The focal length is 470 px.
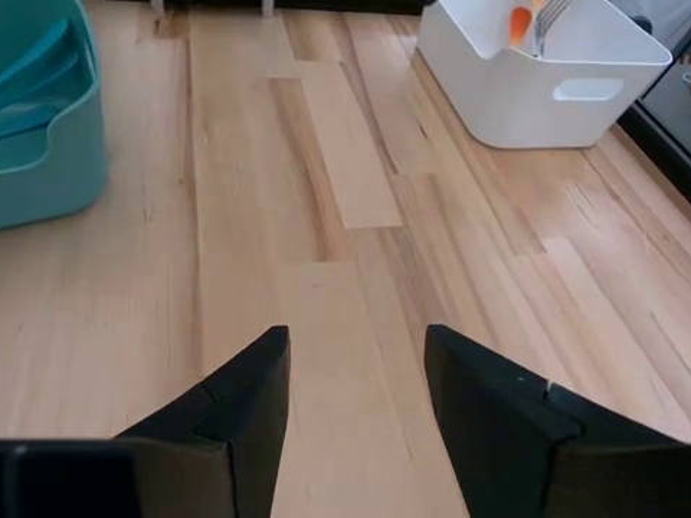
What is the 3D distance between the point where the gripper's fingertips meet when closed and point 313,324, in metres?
0.151

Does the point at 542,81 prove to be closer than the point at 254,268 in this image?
No

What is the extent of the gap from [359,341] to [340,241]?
0.235 feet

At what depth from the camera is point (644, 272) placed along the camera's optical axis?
0.332m

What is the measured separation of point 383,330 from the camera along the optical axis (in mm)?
264

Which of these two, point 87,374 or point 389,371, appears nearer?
point 87,374

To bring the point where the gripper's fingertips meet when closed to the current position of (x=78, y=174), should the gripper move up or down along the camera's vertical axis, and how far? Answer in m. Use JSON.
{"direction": "up", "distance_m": 0.066}

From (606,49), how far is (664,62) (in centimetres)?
5.9

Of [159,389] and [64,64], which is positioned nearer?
[159,389]

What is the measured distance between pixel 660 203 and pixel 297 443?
34.9cm

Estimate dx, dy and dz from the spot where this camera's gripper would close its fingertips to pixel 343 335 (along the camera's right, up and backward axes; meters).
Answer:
(-0.006, -0.023, -0.147)

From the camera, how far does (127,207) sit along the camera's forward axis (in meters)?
0.283

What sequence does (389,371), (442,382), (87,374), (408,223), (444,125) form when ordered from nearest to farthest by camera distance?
(442,382), (87,374), (389,371), (408,223), (444,125)

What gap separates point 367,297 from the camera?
27.6cm

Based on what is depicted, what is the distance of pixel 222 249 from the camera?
0.277 metres

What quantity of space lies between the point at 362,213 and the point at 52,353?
0.199 m

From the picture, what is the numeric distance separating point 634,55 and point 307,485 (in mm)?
412

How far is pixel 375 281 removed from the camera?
28.4 cm

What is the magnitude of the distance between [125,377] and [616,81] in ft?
1.276

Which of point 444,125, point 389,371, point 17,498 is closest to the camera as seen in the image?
point 17,498

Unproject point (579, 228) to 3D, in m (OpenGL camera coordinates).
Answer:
(0.171, 0.023, -0.349)

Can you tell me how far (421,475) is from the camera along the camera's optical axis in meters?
0.218

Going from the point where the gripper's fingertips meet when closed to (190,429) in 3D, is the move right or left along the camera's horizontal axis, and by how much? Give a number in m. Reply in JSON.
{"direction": "left", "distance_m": 0.024}

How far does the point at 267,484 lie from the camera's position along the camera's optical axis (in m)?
0.079

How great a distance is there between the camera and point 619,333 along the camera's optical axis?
0.965 ft

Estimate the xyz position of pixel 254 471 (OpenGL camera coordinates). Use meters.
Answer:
(-0.014, -0.032, -0.068)

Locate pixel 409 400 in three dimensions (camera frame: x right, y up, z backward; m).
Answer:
(0.033, -0.073, -0.240)
